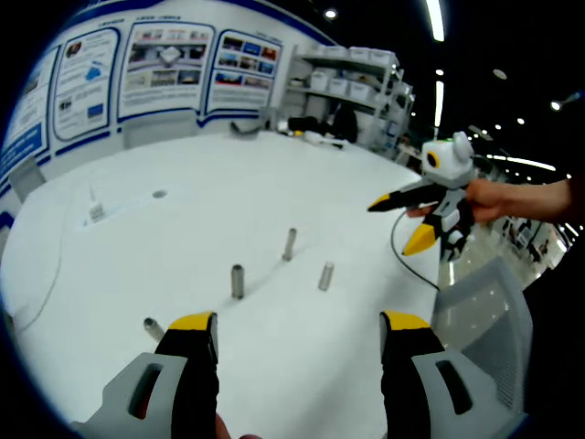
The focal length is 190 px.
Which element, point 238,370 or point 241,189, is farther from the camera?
point 241,189

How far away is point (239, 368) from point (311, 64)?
11.451 ft

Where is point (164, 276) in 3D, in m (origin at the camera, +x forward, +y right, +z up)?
(0.223, -0.187, -0.075)

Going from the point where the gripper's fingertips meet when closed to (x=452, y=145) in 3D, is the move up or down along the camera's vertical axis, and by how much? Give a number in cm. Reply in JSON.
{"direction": "up", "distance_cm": 16.7}

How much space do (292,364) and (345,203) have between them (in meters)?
0.438

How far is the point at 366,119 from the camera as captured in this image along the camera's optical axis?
2.142m

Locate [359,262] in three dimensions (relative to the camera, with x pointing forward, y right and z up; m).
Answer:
(0.340, 0.118, -0.070)

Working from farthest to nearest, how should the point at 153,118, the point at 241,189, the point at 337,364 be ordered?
the point at 153,118 > the point at 241,189 > the point at 337,364

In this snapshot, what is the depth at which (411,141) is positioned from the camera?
4561mm

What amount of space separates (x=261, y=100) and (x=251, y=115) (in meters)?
0.265

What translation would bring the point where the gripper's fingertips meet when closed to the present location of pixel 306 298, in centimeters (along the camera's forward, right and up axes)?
(14.0, 1.2, -4.5)

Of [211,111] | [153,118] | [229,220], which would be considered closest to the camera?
[229,220]

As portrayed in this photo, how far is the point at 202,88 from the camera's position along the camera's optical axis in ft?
5.072

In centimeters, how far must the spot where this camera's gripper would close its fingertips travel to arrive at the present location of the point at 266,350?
11.4

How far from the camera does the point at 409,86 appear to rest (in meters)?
2.227

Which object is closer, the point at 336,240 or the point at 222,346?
the point at 222,346

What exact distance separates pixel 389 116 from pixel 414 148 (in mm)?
2876

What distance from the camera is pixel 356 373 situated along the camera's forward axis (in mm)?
171

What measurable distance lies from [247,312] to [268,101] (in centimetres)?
278.9

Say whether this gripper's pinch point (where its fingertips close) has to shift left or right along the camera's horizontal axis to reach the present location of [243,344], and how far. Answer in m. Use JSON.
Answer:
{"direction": "left", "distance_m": 0.062}

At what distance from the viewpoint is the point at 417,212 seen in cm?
28.2

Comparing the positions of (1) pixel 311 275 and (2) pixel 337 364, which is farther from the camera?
(1) pixel 311 275

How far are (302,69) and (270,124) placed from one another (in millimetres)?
1849

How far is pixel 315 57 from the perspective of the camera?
1.878 meters

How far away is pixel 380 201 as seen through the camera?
0.304 meters

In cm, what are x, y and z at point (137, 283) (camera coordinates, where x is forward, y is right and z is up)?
(19.6, -22.3, -8.5)

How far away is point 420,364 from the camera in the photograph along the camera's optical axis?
48mm
